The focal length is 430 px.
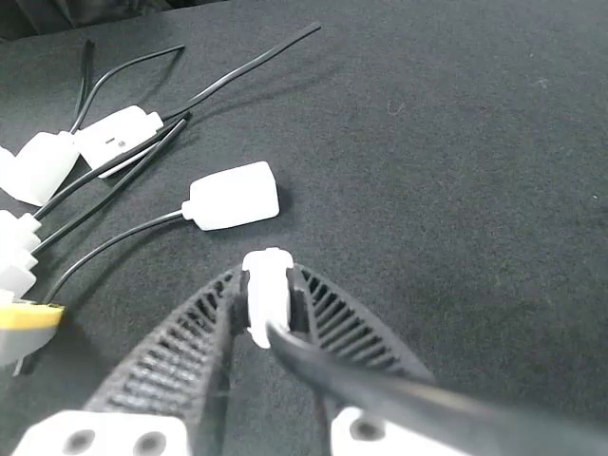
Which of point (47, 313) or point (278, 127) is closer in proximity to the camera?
point (47, 313)

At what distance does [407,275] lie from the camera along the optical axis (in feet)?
0.71

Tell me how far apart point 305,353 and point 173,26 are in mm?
368

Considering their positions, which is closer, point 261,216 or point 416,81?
point 261,216

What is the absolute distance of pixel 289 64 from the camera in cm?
32.3

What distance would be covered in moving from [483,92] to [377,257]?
0.439ft

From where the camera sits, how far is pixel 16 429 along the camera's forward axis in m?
0.21

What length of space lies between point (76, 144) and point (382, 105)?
204 millimetres

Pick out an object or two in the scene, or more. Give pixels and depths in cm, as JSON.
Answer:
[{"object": "small plug", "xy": [267, 308], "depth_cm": 12.3}, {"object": "loose plug", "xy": [235, 199], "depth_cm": 23.6}]

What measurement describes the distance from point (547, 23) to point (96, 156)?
31.5cm

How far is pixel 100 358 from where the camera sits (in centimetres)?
22.1

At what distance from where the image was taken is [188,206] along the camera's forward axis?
0.25m

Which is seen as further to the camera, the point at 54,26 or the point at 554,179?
the point at 54,26

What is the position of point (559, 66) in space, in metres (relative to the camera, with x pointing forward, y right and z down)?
(0.272, 0.164, -0.098)

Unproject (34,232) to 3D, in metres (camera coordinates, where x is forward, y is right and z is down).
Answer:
(0.264, -0.161, 0.007)

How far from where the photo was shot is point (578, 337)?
0.612 ft

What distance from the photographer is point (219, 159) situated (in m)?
0.28

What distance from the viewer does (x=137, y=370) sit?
93 millimetres
